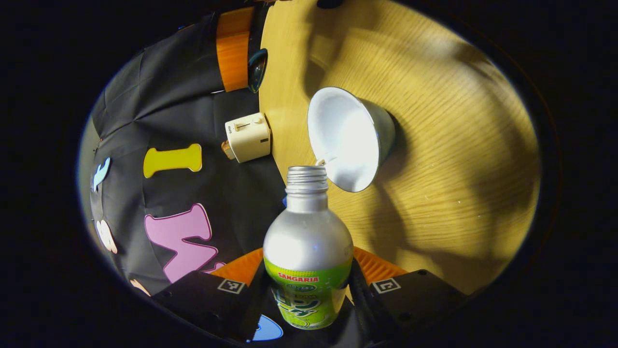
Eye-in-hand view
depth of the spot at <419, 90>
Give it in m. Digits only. 0.062
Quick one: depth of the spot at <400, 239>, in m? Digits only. 0.130
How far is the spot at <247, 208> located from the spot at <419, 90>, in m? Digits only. 0.552
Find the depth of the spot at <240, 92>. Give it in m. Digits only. 0.546
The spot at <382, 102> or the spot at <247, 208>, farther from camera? spot at <247, 208>
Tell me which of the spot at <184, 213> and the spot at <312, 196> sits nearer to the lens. spot at <312, 196>
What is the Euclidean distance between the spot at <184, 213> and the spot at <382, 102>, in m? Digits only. 0.592
